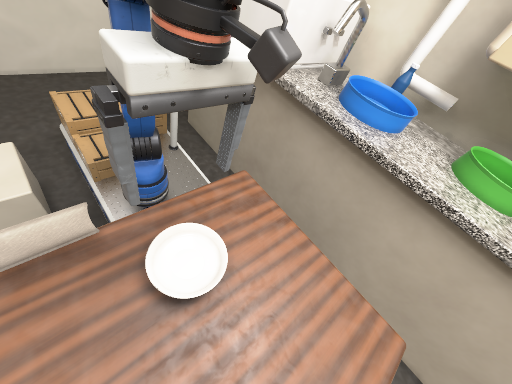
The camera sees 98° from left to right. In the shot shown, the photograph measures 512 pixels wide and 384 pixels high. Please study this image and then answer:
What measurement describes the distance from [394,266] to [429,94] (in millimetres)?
923

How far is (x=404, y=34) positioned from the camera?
50.28 inches

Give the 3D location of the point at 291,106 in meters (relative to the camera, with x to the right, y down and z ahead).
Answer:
(0.187, -0.451, 1.177)

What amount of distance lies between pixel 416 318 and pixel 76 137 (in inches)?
74.15

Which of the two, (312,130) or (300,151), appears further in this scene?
(300,151)

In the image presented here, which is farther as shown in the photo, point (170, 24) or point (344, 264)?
point (344, 264)

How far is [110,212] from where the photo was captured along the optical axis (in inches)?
40.87

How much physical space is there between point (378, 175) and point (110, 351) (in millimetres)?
1049

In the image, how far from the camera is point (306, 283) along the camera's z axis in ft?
1.975

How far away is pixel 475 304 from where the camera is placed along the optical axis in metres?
0.884

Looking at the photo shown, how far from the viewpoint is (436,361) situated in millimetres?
1097

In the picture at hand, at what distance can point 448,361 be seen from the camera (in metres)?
1.052

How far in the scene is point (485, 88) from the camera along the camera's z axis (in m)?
1.127

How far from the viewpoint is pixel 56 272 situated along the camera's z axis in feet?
1.507

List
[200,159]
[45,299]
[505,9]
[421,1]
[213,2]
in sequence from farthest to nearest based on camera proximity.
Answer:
[200,159] → [421,1] → [505,9] → [45,299] → [213,2]

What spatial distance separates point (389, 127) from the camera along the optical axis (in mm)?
1005

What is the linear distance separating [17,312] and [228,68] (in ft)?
1.844

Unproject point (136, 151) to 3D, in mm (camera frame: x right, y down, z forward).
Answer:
(-459, -156, 857)

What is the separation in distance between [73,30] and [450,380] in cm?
341.4

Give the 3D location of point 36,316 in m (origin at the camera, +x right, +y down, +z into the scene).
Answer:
(-0.402, 0.228, 0.409)

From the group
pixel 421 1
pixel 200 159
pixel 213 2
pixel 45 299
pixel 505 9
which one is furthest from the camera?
pixel 200 159

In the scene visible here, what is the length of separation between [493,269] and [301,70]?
1.201 m

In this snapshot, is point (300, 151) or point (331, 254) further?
point (331, 254)
